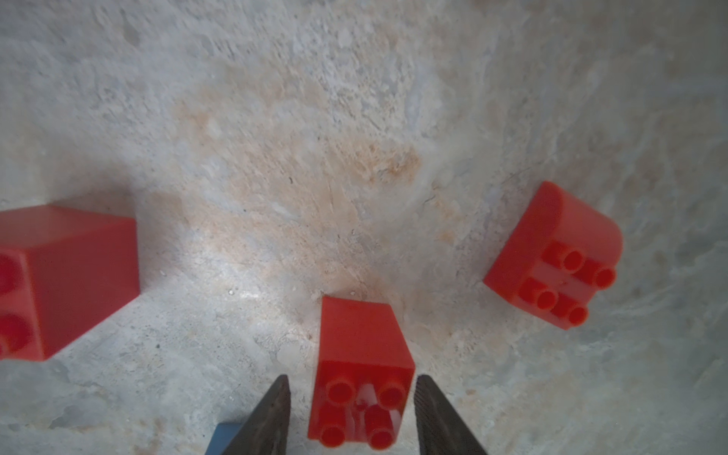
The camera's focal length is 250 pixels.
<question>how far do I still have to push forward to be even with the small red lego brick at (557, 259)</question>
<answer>19 millimetres.</answer>
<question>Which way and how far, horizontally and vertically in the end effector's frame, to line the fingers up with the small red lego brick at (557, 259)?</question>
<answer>Right 75 millimetres, up 39 millimetres.</answer>
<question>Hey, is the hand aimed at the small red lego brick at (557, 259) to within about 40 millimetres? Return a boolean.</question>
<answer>False</answer>
